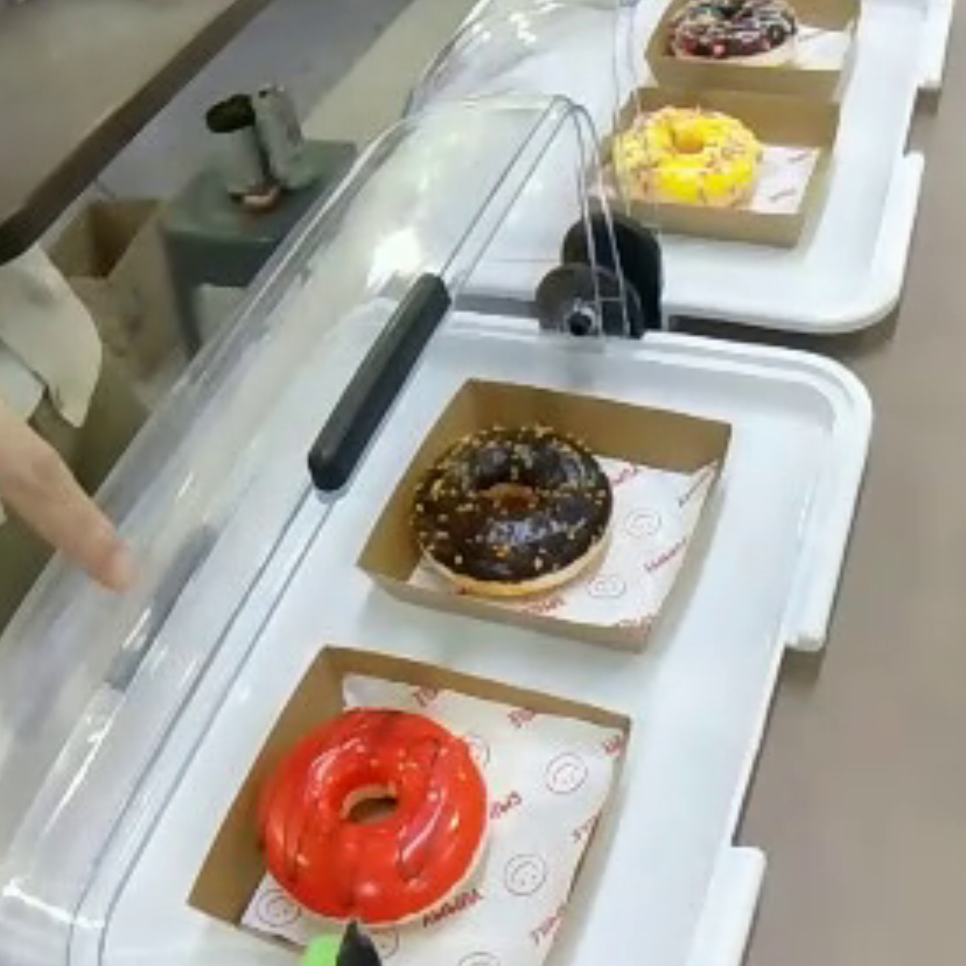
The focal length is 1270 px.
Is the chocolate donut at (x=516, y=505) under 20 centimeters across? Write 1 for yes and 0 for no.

1

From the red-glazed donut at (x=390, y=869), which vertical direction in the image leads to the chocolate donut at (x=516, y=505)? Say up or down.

up

